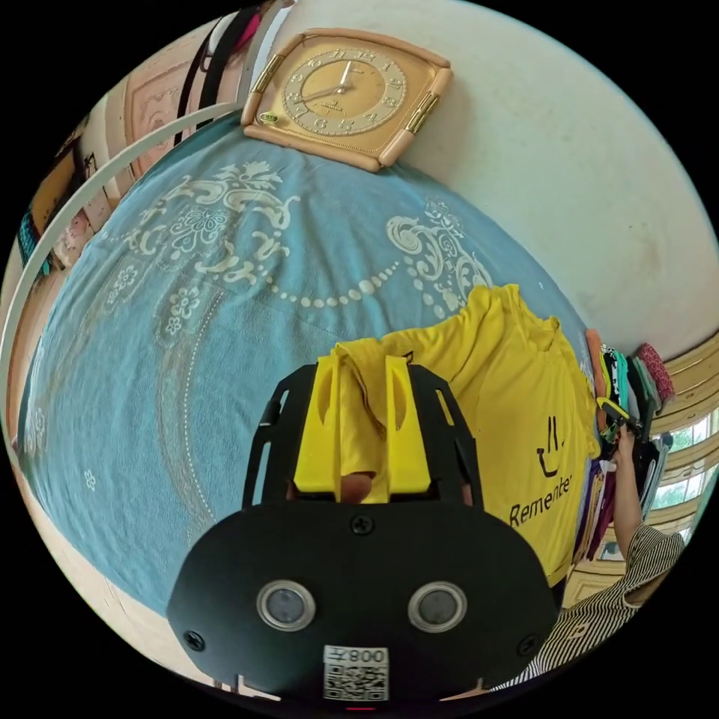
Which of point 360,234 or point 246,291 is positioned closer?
point 246,291

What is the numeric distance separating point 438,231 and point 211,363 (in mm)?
474

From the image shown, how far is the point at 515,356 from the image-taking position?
1.150 ft

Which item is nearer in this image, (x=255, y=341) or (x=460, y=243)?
(x=255, y=341)

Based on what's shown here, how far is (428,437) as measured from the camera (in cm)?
7.6

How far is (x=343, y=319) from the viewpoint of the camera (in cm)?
25.3

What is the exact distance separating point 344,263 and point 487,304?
277mm

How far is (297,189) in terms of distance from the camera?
0.28 metres

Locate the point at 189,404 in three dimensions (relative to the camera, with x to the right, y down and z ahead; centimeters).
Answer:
(-17.5, 3.9, 17.1)

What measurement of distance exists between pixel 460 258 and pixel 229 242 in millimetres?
422

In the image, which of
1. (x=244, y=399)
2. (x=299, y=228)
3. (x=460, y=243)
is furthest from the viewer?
(x=460, y=243)

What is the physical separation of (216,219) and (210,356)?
0.724ft

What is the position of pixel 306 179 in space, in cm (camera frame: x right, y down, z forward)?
(-10.4, -35.3, 29.9)

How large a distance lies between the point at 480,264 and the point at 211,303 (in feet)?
1.68

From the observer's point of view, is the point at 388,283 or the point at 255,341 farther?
the point at 388,283

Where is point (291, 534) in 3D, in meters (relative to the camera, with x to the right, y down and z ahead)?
(-0.019, 0.045, 0.044)

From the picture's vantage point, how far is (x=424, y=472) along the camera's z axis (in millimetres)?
65

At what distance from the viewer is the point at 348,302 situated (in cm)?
26.2

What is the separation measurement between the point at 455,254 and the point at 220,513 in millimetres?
556

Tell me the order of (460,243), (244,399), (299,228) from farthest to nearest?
1. (460,243)
2. (299,228)
3. (244,399)

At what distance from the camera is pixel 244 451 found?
18.0 cm

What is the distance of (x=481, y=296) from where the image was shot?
13.95 inches

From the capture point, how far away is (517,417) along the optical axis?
316mm
